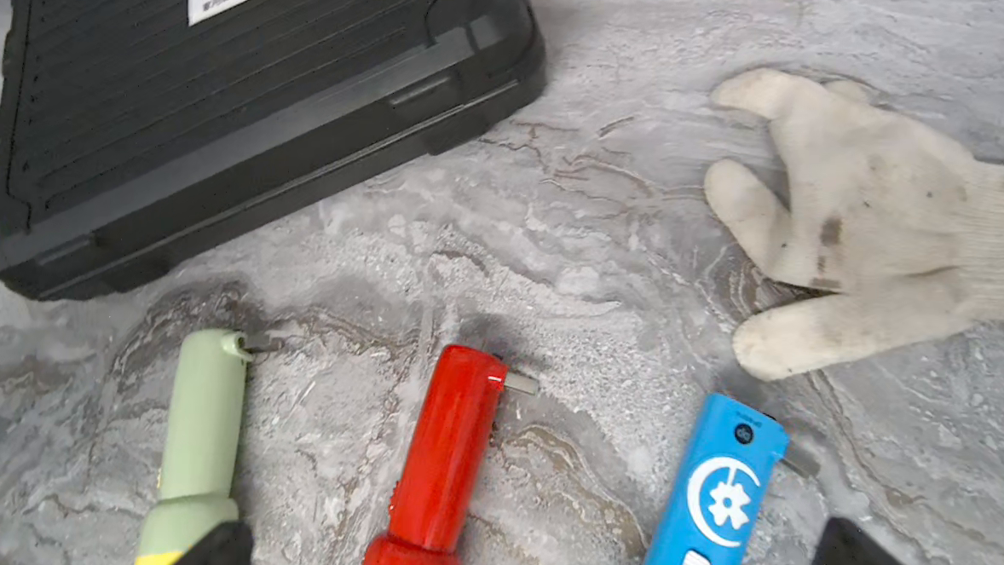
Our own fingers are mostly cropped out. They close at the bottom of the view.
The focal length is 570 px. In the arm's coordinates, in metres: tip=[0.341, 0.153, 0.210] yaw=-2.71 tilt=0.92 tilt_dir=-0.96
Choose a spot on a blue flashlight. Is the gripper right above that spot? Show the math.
Blue flashlight: at (698, 544)
Where the gripper would land: (638, 527)
Offset right in the picture ≈ 0.027 m
Offset up in the picture ≈ -0.005 m
Picture right, in the arm's axes = (cos(yaw), sin(yaw)) = (cos(-2.71), sin(-2.71)) = (-0.908, -0.418)
Picture up, in the arm's axes = (-sin(yaw), cos(yaw)) = (0.418, -0.908)
Move = offset right · picture right + offset up · picture up = 0.027 · (-0.908, -0.418) + (-0.005) · (0.418, -0.908) = (-0.027, -0.007) m
Target = tip + move = (0.341, 0.153) + (-0.027, -0.007) = (0.314, 0.146) m
Length of the move = √((-0.027)² + (-0.007)²) = 0.028 m
Lined up (within 0.02 m)? 0.028 ≥ 0.02, so no
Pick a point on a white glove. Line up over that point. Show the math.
White glove: at (887, 224)
Where the gripper would land: (638, 527)
Offset right in the picture ≈ 0.128 m
Offset up in the picture ≈ 0.123 m
Picture right, in the arm's axes = (cos(yaw), sin(yaw)) = (cos(-2.71), sin(-2.71)) = (-0.908, -0.418)
Picture up, in the arm's axes = (-sin(yaw), cos(yaw)) = (0.418, -0.908)
Move = offset right · picture right + offset up · picture up = 0.128 · (-0.908, -0.418) + 0.123 · (0.418, -0.908) = (-0.065, -0.165) m
Target = tip + move = (0.341, 0.153) + (-0.065, -0.165) = (0.276, -0.012) m
Length of the move = √((-0.065)² + (-0.165)²) = 0.177 m
Lined up before the move (within 0.02 m)? 0.177 ≥ 0.02, so no
